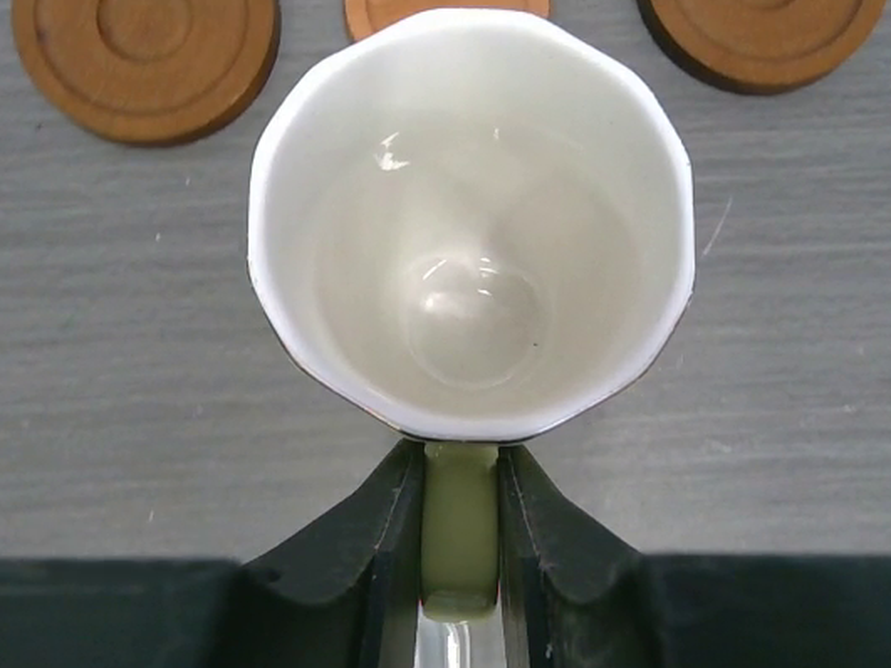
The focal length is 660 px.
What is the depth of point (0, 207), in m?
0.28
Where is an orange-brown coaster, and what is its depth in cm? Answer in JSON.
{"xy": [150, 52], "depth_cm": 27.7}
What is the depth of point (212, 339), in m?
0.28
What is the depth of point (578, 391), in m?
0.12
